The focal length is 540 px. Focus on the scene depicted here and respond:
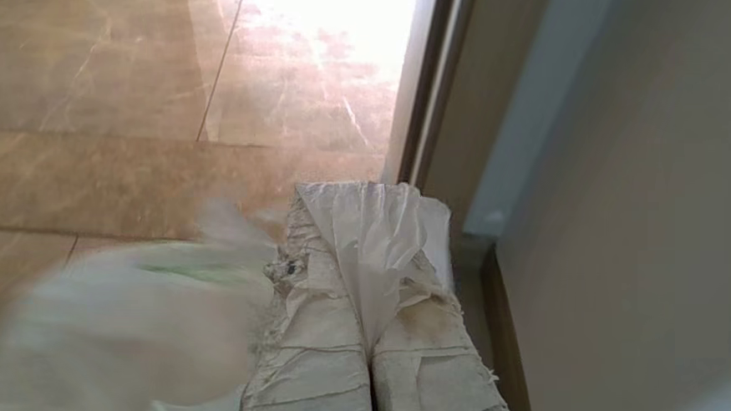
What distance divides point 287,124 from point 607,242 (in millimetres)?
722

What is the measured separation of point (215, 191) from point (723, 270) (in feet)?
2.627

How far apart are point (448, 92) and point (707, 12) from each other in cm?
27.3

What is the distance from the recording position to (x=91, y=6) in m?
1.367

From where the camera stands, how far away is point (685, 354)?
0.444 m

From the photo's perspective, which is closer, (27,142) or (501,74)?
(501,74)

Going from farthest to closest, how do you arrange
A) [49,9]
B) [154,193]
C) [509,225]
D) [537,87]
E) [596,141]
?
[49,9] > [154,193] > [509,225] > [537,87] > [596,141]

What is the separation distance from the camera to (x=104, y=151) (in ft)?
3.352

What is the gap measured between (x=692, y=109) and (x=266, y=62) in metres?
0.983

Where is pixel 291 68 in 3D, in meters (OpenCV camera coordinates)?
(-0.175, -0.319, 1.265)

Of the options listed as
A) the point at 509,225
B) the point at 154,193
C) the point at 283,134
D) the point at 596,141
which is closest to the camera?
the point at 596,141

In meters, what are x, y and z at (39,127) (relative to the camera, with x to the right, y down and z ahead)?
(-0.671, -0.162, 1.048)

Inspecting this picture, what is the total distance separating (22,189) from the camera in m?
0.935

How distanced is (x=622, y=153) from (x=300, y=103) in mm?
759

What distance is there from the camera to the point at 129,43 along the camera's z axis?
4.178ft

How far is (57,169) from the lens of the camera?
3.205ft

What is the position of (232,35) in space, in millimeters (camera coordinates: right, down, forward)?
(-333, -421, 1334)

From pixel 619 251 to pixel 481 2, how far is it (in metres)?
0.286

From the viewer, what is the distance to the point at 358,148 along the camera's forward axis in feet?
3.622

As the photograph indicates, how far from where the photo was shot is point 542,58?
64.6 cm

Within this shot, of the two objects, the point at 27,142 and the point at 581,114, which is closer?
the point at 581,114

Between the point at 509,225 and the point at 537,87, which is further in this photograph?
the point at 509,225

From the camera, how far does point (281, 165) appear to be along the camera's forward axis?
1047mm
